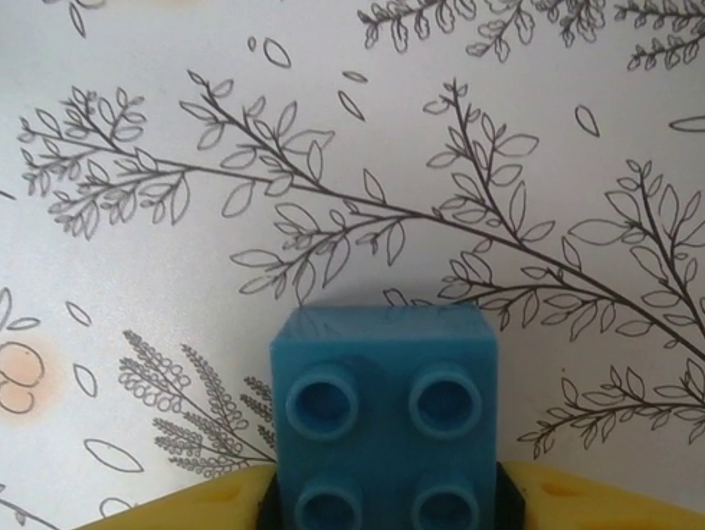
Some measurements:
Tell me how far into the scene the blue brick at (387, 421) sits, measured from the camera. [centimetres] 7.9 centimetres
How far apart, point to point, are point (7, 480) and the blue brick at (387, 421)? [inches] 3.0 inches
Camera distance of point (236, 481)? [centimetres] 8.3 centimetres
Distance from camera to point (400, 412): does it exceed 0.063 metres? Yes
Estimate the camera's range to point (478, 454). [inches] 3.1 inches
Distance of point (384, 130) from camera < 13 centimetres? Yes
